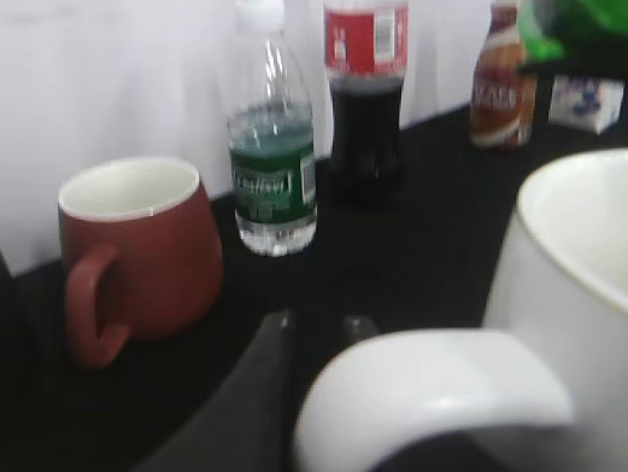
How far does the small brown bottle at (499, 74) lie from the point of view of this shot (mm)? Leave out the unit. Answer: 486
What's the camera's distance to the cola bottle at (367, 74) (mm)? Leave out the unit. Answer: 409
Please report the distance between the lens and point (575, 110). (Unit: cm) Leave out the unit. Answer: 56.3
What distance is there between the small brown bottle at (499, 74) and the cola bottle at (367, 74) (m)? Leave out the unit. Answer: 0.141
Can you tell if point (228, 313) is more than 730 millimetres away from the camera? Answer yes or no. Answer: no
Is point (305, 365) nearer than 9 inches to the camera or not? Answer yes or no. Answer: no
